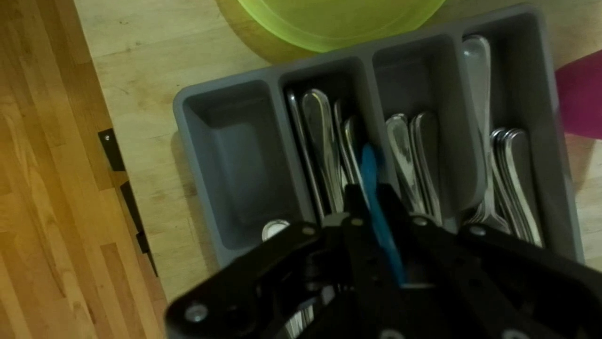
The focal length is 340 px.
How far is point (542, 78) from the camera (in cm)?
23.5
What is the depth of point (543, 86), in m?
0.24
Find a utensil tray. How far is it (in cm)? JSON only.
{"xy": [368, 65], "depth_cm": 22.8}
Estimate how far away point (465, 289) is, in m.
0.09
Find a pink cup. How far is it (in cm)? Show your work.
Location: (583, 96)
Endpoints: (578, 59), (578, 135)
Apparent size = 135 - 59 = 76 px
Physical size ~ 5.4 cm
Distance = focal length * physical size / apparent size = 340 * 5.4 / 76 = 24.2 cm
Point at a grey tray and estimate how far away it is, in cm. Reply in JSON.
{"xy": [241, 165], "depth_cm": 27.5}
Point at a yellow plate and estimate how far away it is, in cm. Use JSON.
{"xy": [341, 21], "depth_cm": 26.7}
